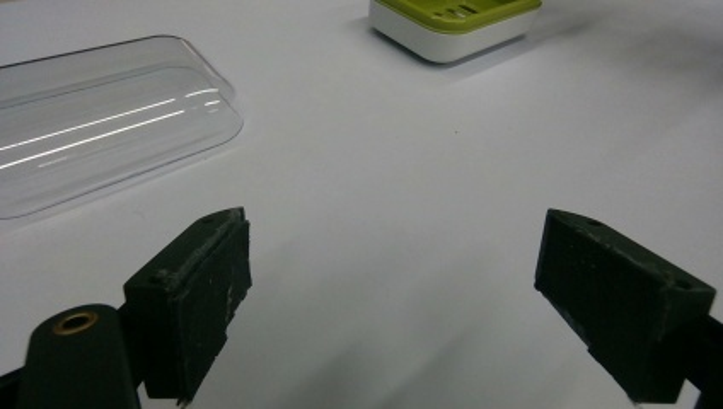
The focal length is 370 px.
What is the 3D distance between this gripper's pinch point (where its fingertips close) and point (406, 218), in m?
0.078

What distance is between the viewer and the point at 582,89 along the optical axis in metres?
0.284

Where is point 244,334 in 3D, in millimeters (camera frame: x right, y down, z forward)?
(-47, 52, 147)

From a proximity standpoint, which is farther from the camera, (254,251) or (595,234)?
(254,251)

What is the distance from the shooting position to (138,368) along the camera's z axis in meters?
0.067

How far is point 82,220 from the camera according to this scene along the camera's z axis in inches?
6.87

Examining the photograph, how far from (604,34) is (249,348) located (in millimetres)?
410

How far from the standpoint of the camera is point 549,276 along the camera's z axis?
9.4 centimetres

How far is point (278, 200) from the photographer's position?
0.629ft

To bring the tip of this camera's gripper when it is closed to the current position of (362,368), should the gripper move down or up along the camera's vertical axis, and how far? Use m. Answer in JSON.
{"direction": "down", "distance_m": 0.056}

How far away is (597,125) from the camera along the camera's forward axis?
0.836ft

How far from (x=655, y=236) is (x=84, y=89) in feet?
1.099

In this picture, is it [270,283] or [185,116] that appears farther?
[185,116]

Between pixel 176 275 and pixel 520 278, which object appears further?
pixel 520 278

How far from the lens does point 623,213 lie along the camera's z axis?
7.99 inches

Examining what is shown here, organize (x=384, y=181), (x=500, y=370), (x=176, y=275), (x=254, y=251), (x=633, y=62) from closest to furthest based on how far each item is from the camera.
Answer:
(x=176, y=275), (x=500, y=370), (x=254, y=251), (x=384, y=181), (x=633, y=62)

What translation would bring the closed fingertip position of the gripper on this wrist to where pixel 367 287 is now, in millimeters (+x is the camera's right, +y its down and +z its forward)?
(-7, 29, 50)

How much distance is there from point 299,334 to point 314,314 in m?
0.010

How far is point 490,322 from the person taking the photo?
0.516ft

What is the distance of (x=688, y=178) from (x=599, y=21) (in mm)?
227

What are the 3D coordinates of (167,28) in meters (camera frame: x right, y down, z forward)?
(-0.157, -0.143, 0.297)

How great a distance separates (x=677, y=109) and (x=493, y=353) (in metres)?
0.259

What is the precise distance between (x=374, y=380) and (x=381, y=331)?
0.064 feet

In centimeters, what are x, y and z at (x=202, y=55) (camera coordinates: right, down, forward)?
(-11.9, -11.1, 27.4)

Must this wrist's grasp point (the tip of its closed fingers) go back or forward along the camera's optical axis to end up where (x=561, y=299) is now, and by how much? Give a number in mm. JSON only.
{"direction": "back", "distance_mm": 23}

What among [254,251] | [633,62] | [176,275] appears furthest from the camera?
[633,62]

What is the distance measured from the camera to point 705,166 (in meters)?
0.236
